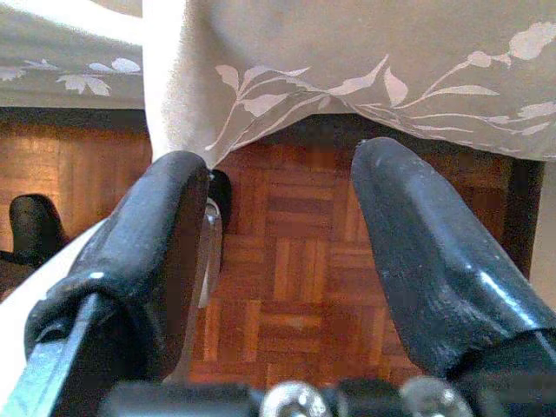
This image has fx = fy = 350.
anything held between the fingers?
no, nothing between them

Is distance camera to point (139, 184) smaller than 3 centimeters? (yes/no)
No.

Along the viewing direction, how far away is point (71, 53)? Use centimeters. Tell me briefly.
The camera is separated from point (71, 53) by 23 centimeters.

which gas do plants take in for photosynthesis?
carbon dioxide

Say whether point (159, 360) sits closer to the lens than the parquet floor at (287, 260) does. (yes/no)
Yes.

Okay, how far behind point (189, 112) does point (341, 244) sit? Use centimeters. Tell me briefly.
From the camera, point (341, 244) is more distant than point (189, 112) by 51 centimeters.

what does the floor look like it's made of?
It looks like wood, laid in small strips.

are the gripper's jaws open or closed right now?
open

